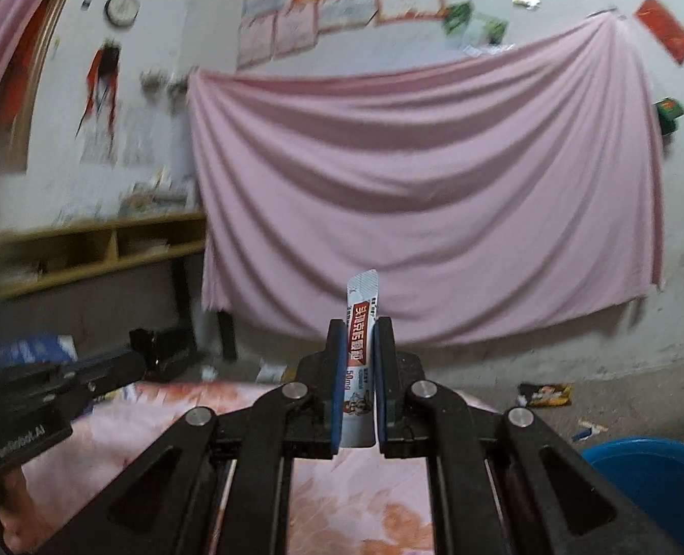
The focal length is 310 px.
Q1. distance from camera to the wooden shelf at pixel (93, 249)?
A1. 0.832 m

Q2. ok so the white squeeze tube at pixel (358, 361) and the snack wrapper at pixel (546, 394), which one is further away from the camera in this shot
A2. the snack wrapper

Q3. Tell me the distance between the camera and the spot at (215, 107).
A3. 1.112 m

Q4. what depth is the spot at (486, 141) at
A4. 0.868 m

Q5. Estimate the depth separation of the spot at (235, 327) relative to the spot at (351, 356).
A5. 1.299 m

